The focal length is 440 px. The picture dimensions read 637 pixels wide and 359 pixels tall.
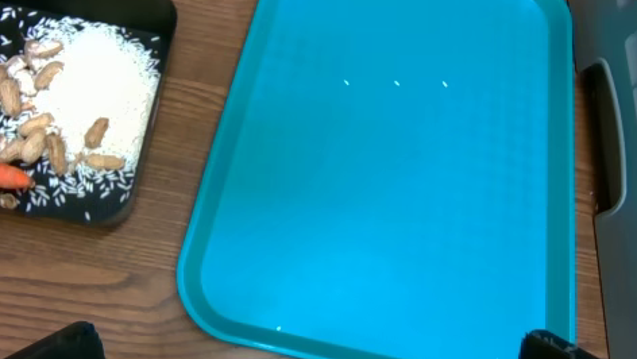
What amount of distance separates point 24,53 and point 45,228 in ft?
0.457

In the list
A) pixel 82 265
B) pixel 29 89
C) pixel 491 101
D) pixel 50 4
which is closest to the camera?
pixel 82 265

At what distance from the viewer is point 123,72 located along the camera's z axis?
344 mm

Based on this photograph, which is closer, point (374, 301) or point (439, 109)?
point (374, 301)

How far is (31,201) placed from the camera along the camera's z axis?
0.987 ft

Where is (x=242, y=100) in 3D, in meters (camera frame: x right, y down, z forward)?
(-0.062, -0.064, 0.356)

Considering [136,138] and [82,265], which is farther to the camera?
[136,138]

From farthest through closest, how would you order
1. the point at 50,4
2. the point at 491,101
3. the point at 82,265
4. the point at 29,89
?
the point at 491,101
the point at 50,4
the point at 29,89
the point at 82,265

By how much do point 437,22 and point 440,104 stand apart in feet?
0.297

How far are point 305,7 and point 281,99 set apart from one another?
99 mm

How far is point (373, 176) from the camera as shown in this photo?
0.360m

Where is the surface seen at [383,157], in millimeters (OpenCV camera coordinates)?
(55, -18, 368)

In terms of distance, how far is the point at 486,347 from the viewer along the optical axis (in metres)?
0.330

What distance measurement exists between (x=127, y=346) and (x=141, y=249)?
66 millimetres

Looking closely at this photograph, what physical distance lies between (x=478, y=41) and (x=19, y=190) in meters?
0.412

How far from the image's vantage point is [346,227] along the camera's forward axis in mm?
341

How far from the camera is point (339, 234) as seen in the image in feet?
1.109

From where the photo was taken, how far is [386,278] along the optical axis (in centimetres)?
33.4

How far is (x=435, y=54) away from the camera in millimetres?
415

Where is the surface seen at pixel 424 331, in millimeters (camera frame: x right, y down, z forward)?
(79, 114, 326)

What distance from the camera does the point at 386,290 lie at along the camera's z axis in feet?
1.084

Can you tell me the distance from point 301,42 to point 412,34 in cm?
10.8

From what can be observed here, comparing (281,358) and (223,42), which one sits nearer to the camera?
(281,358)
